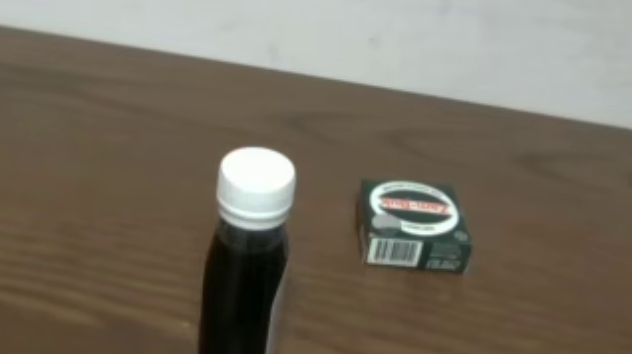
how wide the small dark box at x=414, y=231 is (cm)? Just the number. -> 6.5
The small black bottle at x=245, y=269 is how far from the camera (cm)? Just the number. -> 25.8
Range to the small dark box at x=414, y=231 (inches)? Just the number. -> 14.9
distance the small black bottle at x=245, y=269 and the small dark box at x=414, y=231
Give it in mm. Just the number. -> 149
